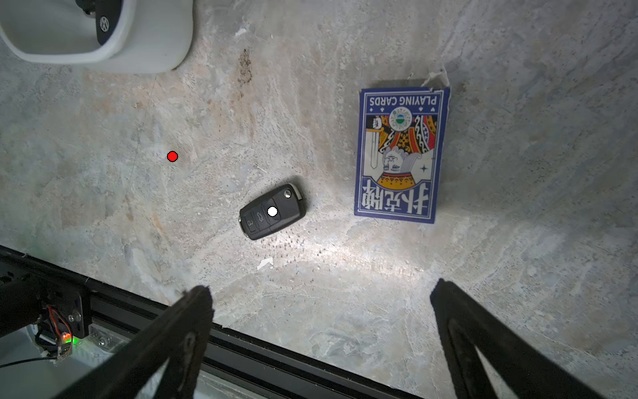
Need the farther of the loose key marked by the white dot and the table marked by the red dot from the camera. the table
